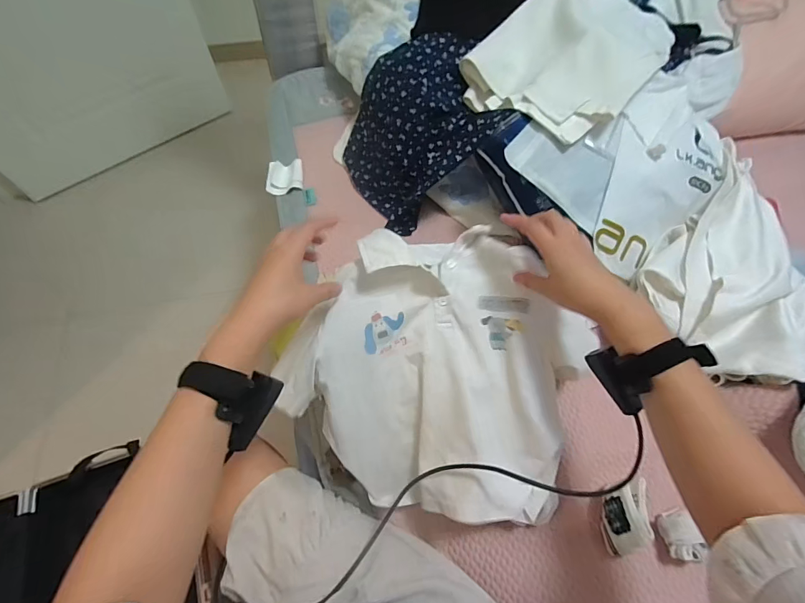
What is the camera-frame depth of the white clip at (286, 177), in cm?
73.4
